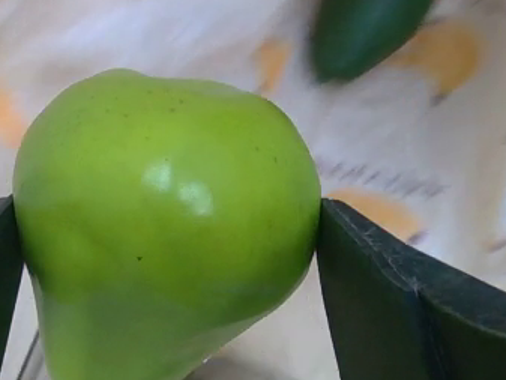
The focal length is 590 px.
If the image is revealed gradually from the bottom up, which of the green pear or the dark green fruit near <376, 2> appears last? The dark green fruit
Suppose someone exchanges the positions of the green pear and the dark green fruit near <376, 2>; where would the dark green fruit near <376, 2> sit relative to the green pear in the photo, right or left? Left
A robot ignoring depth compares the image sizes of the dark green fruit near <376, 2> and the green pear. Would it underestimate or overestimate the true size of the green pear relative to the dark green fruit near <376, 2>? Overestimate
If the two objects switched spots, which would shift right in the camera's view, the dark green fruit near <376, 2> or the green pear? The green pear
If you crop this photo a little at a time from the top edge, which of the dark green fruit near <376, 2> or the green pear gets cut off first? The dark green fruit
